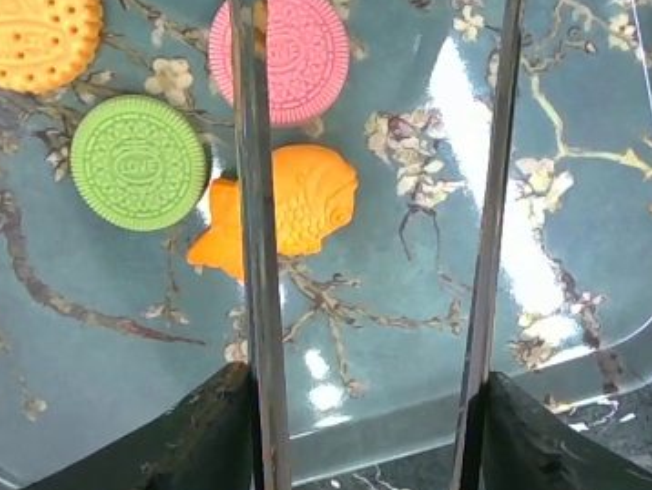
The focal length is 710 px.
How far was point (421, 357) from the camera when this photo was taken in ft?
0.865

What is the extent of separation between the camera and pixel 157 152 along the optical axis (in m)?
0.239

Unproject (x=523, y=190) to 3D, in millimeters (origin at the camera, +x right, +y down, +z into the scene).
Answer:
(69, -19, 245)

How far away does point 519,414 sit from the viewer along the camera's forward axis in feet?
0.365

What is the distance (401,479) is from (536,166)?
13.6 centimetres

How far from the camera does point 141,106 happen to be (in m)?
0.235

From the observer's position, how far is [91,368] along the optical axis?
0.890 feet

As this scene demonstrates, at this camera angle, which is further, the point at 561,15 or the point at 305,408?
the point at 305,408

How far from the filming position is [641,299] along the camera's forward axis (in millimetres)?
254

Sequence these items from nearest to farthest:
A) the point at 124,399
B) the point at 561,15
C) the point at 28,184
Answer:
the point at 561,15, the point at 28,184, the point at 124,399

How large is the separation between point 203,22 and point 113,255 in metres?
0.086

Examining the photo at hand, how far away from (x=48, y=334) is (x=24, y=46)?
10.2 centimetres

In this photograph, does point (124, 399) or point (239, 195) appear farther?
point (124, 399)

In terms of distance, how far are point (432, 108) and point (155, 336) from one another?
129mm

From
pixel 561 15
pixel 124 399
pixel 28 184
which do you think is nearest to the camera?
pixel 561 15

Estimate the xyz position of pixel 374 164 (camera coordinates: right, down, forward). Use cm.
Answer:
(1.7, -2.7, 24.5)

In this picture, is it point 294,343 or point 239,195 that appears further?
point 294,343

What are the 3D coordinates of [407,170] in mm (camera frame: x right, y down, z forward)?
(28, -25, 245)

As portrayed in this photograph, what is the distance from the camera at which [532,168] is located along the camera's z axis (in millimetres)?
243

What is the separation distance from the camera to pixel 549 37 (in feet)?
0.761

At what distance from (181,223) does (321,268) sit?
2.02 inches

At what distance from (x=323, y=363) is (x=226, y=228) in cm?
6.5

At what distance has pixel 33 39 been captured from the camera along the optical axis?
0.229 meters
